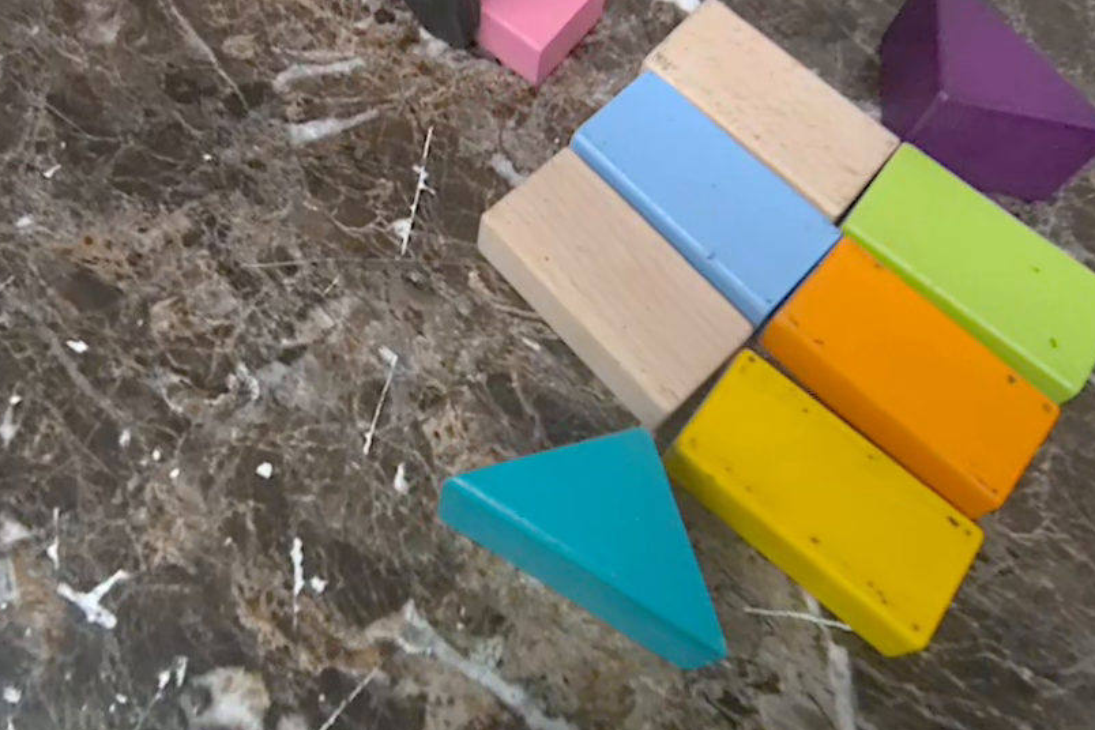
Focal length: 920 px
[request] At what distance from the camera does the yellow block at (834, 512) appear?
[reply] The depth at the yellow block at (834, 512) is 18.8cm.
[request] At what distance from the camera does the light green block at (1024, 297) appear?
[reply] The depth at the light green block at (1024, 297) is 20.9cm.
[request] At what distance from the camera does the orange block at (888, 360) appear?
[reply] The depth at the orange block at (888, 360) is 20.2cm.
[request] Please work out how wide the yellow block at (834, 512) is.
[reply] Side to side, the width of the yellow block at (834, 512) is about 3.2cm.
